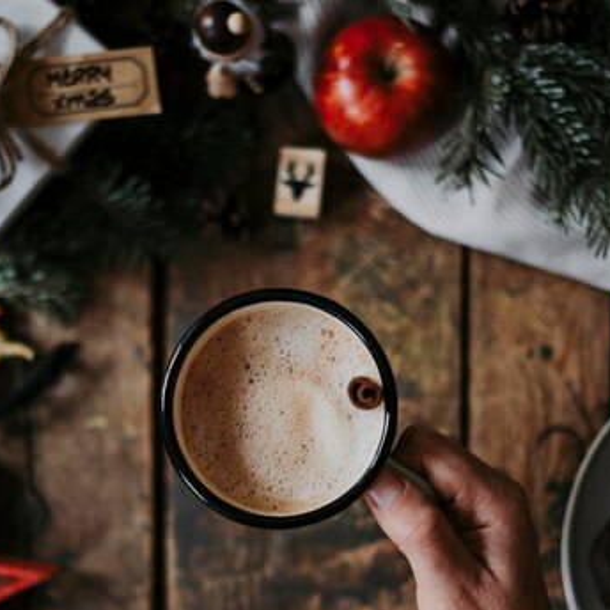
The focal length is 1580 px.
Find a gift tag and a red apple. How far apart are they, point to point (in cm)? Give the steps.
Gift tag: at (87, 87), depth ≈ 79.5 cm
Red apple: at (383, 86), depth ≈ 79.1 cm
Difference across the image ≈ 14.9 cm
Depth difference = 79.5 − 79.1 = 0.4 cm
Straight-line distance = √(difference across the image² + depth difference²) = √(14.9² + 0.4²) = 14.9 cm
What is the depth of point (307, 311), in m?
0.708
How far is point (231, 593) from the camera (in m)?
0.866
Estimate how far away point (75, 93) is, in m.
0.795
